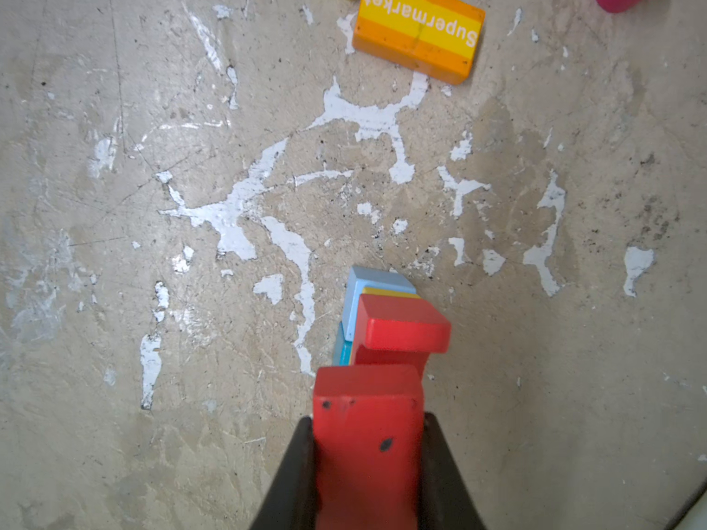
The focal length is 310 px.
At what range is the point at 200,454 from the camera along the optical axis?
0.613 ft

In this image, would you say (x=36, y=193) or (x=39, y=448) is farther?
(x=39, y=448)

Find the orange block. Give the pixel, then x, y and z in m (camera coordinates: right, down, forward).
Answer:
(418,32), at (0.030, -0.102, 0.143)

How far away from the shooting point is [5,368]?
166 mm

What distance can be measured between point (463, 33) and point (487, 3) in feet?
0.103

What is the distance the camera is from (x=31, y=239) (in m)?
0.155

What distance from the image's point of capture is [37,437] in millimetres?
175

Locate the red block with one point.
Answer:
[367, 440]

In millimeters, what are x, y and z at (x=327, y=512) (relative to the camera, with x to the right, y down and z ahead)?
(-7, 62, 86)

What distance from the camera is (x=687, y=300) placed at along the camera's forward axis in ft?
0.672

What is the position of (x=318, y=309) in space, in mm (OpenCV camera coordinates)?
(-19, 23, 178)

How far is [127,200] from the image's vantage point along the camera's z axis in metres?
0.156

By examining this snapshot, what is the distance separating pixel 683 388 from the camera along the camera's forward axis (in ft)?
0.717

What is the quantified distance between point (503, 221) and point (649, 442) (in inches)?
7.76

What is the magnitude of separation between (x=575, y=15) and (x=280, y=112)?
0.164 m

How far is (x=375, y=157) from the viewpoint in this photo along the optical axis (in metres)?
0.165

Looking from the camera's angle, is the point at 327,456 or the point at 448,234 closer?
the point at 327,456

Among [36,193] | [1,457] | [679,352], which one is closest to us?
[36,193]

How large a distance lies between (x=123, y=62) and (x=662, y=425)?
0.390 m
